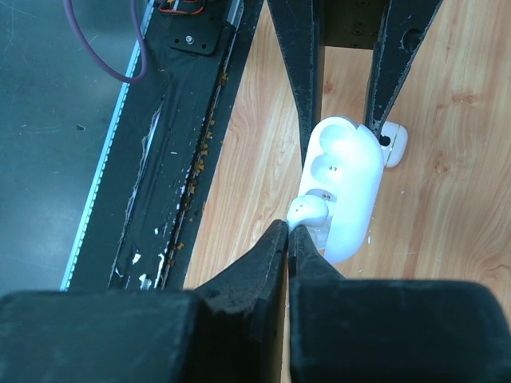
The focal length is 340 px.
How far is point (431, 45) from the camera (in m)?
0.43
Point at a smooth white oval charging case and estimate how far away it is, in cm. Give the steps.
Pixel: (342, 171)
Edge pixels: (323, 248), (354, 124)
Size in pixels = √((354 − 323)² + (248 − 124)²) = 128 px
Real size ≈ 5.7 cm
Depth = focal length × real size ÷ size in pixels = 340 × 5.7 ÷ 128 = 15.1 cm
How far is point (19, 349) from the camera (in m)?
0.03
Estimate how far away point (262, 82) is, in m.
0.45
